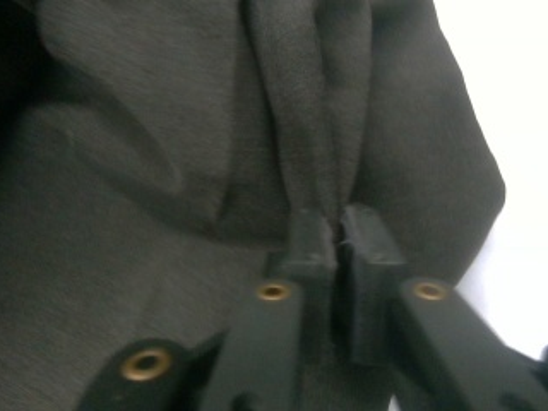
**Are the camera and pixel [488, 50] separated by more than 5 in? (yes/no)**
Yes.

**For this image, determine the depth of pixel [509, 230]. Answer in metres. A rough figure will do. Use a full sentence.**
Seen from the camera, pixel [509, 230] lies at a depth of 0.17 m.

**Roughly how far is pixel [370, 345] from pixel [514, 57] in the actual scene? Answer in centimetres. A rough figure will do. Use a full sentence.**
The straight-line distance between pixel [370, 345] and pixel [514, 57] is 21 cm.

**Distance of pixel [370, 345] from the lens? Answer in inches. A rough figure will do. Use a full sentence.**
The range from the camera to pixel [370, 345] is 3 in.

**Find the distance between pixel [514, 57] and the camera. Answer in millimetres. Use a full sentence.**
The distance between the lens and pixel [514, 57] is 204 mm.

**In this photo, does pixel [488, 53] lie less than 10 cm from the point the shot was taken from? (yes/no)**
No.

